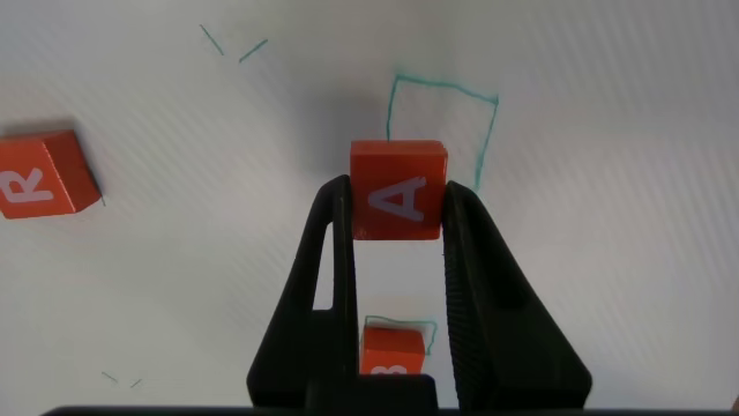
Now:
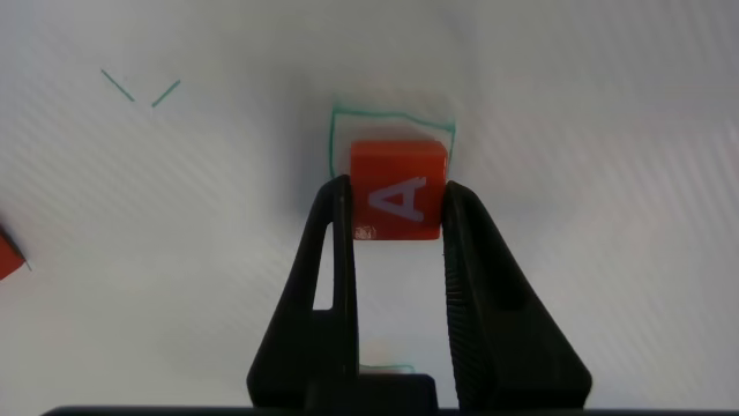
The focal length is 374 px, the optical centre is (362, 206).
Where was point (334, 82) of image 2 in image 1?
[399, 52]
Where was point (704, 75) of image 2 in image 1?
[714, 71]
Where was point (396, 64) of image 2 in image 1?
[454, 40]
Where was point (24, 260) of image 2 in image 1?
[101, 195]
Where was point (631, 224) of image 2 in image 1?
[640, 201]
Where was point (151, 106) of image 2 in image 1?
[238, 61]
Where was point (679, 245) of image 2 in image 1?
[681, 223]
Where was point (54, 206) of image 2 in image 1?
[136, 146]
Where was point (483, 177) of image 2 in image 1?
[517, 147]
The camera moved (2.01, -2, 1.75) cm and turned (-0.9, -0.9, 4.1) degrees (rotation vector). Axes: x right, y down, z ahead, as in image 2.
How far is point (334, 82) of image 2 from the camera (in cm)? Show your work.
Match in image 1: (399, 52)
Lens distortion: small
Corrected for the turn = (399, 52) rotated by (0.9, 0.9, -4.1) degrees = (394, 42)
Disparity in x = 394 - 334 = 60 px
Pixels from centre = 394 - 362 = 32 px
Depth = (focal length · move right - pixels from centre · move ahead) / disparity = (374 · 2.01 - 32 · 1.75) / 60 = (751.74 - 56) / 60 = 695.74 / 60 = 11.6 cm
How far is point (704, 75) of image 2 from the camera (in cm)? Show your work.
Match in image 1: (714, 71)
Lens distortion: small
Corrected for the turn = (714, 71) rotated by (0.9, 0.9, -4.1) degrees = (716, 37)
Disparity in y = 37 - 75 = -38 px
Pixels from centre = 37 - 206 = -169 px
Depth = (focal length · move down - pixels from centre · move ahead) / disparity = (374 · (-2) - (-169) · 1.75) / (-38) = (-748 - (-295.75)) / (-38) = -452.25 / (-38) = 11.9 cm
